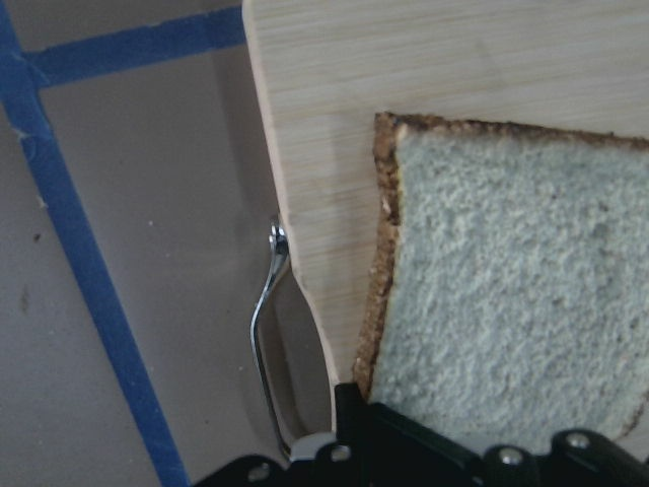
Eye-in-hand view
Question: Give me the range from the camera to the spot at (407,68). Answer in inches. A rough figure will do. Reply in plain English.
Answer: 5 inches.

Question: So how far away from us is the spot at (507,320) in this picture in inches? A rough figure will do. Reply in plain English.
Answer: 5 inches, roughly.

Question: Range to the spot at (533,126) in inches? A rough figure will do. Reply in plain English.
Answer: I'd estimate 5 inches.

Question: Find the depth of the spot at (361,398). Answer in inches. A rough figure will do. Reply in plain English.
Answer: Estimated at 6 inches.

Question: What's the z-distance of the spot at (618,248) from the camera in inches? A rough figure will do. Reply in plain English.
Answer: Its depth is about 5 inches.

Question: the camera and the spot at (587,349) less than 3.1 inches apart?
Answer: No

Question: How far off is the spot at (22,329) from whoever took this picture in inches? A rough figure will do. Reply in plain English.
Answer: Close to 6 inches.

Question: Straight-line distance, the spot at (407,68) to the spot at (361,398) in inches? A rough figure will do. Reply in plain English.
Answer: Just about 4 inches.

